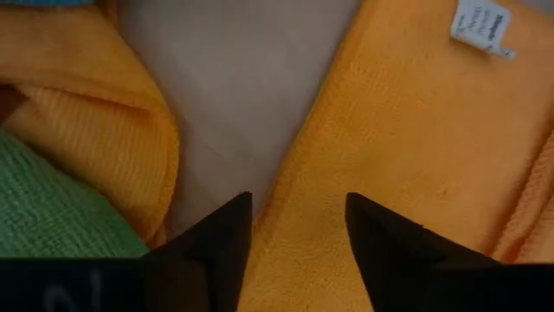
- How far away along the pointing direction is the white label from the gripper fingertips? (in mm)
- 22 mm forward.
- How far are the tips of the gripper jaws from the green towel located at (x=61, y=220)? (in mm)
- About 81 mm from the green towel located at (x=61, y=220).
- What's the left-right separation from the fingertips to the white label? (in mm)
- Close to 67 mm to the right.
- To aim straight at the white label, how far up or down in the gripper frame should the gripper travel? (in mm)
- Estimate: 69 mm up.
